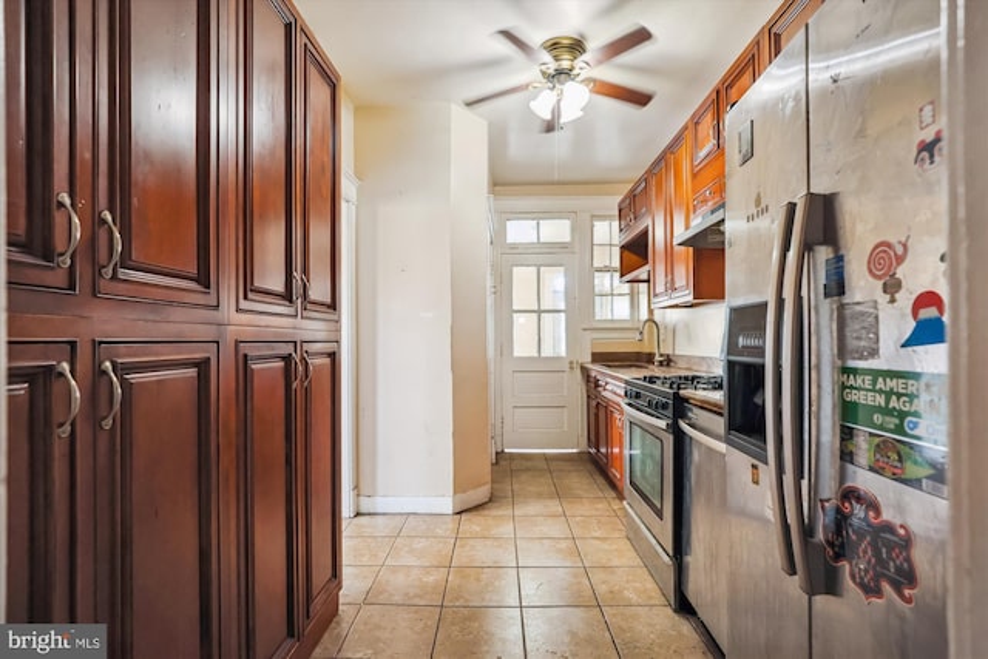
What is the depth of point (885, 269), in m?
0.853
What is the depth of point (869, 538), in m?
0.905
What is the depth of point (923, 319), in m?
0.769
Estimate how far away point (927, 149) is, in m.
0.766
